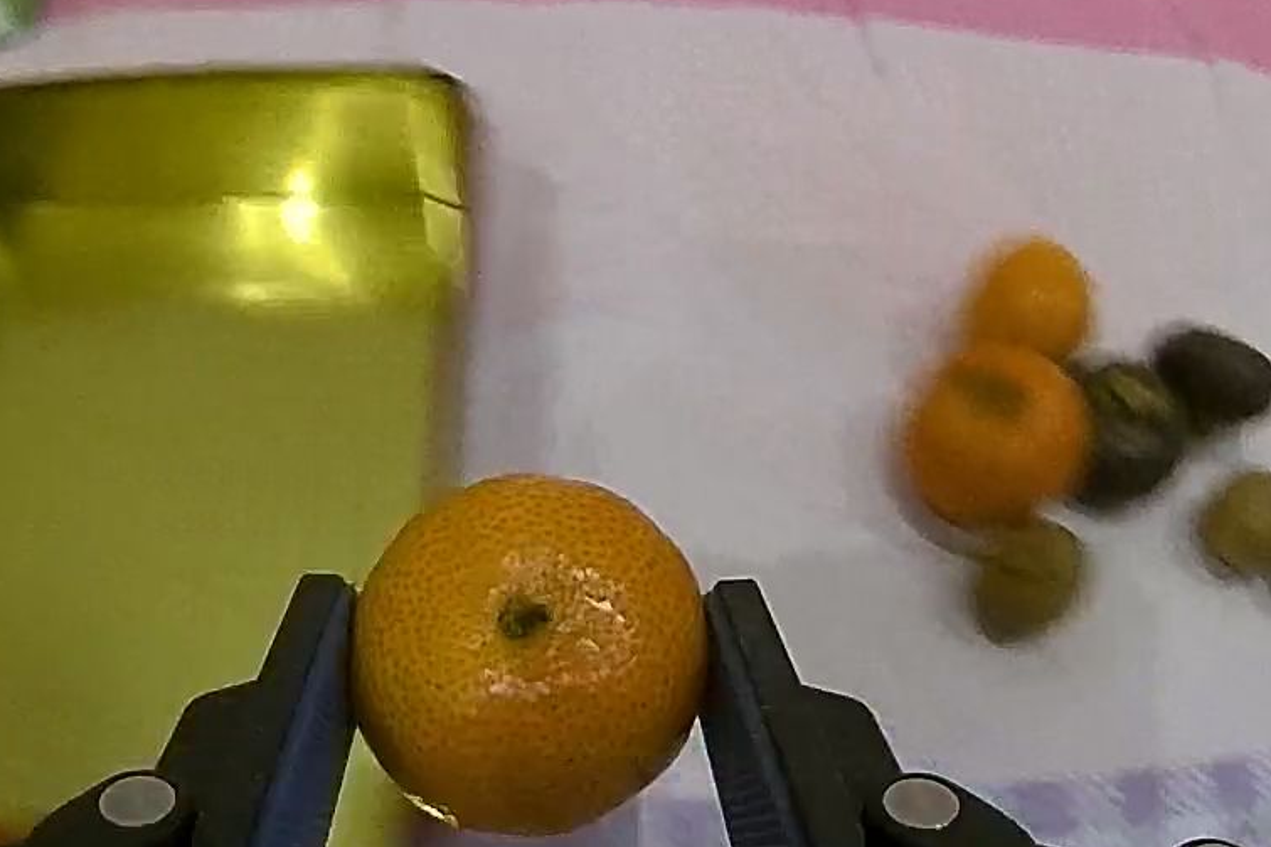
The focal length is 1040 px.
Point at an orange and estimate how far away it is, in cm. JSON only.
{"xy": [532, 625], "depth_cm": 10.1}
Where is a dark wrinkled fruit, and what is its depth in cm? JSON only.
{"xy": [1224, 383], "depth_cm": 21.5}
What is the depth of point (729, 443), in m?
0.239
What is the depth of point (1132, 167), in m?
0.292
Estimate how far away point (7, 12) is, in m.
0.330
